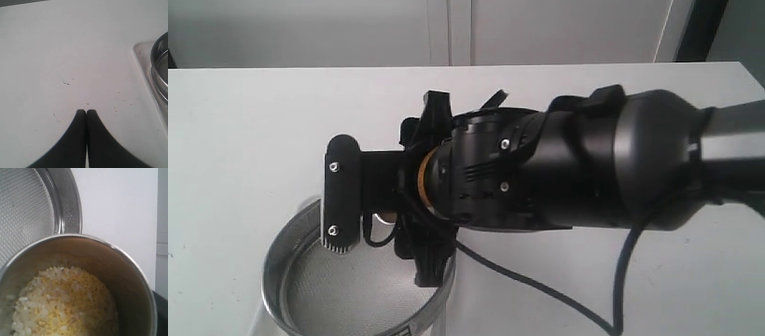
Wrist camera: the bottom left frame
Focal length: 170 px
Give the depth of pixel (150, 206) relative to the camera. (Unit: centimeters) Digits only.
49.8
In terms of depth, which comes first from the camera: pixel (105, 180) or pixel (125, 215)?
pixel (105, 180)
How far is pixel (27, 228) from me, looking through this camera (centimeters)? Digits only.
23.4
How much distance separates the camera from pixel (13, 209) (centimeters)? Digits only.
22.0
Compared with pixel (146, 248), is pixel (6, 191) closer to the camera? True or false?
true
